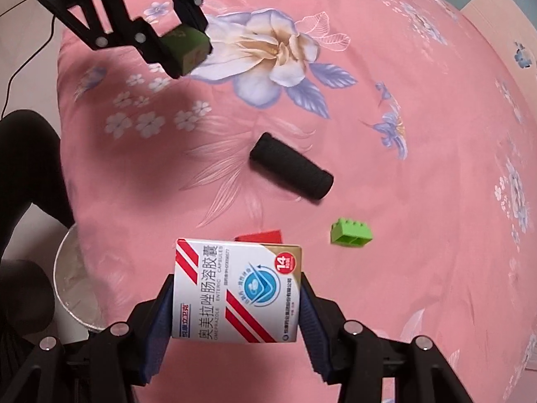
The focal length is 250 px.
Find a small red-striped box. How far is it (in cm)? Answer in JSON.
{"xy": [234, 291], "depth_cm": 10.0}
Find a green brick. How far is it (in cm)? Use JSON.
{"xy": [346, 232], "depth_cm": 23.6}
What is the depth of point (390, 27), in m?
0.367
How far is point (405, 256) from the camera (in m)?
0.262
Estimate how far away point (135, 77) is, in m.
0.252
